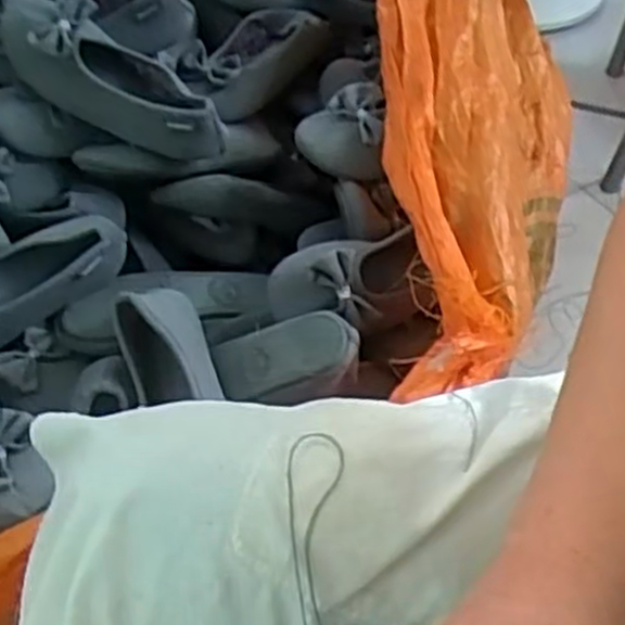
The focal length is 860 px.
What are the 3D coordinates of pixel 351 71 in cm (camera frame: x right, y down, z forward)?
(4.6, -28.7, 102.5)

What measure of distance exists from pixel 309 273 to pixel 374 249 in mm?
71

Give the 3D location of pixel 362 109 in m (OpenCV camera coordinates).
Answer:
(0.050, -0.203, 0.858)

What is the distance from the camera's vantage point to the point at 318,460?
415 mm

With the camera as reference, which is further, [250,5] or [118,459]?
[250,5]

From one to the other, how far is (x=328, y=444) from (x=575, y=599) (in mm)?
160

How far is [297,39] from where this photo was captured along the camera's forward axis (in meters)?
1.01

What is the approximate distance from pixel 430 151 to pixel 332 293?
0.17 m

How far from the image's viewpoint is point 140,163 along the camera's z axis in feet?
2.84

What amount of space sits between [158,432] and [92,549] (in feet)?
0.24

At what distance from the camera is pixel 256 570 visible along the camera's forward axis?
397 millimetres

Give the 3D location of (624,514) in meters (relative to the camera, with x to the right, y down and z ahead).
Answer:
(0.107, 0.069, 0.299)

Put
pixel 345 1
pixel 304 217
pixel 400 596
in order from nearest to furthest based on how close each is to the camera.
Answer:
pixel 400 596 < pixel 304 217 < pixel 345 1

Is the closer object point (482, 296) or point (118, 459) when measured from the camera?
point (118, 459)

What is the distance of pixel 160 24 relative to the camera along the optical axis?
3.059 ft

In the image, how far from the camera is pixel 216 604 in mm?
395

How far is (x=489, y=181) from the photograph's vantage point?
784 millimetres

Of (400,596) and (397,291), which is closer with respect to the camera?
(400,596)

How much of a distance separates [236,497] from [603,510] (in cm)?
17.3

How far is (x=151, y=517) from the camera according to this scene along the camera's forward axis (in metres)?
0.40

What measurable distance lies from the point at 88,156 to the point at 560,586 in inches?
27.27

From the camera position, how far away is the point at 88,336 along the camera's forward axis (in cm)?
79.6

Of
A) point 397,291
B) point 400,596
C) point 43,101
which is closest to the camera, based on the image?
point 400,596
